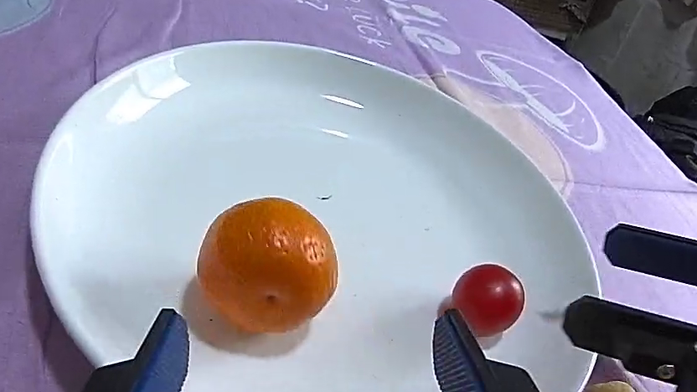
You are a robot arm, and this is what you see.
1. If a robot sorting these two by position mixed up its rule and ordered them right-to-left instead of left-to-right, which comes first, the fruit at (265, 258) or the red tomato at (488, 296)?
The red tomato.
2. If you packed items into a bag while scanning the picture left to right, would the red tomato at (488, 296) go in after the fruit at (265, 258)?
Yes.
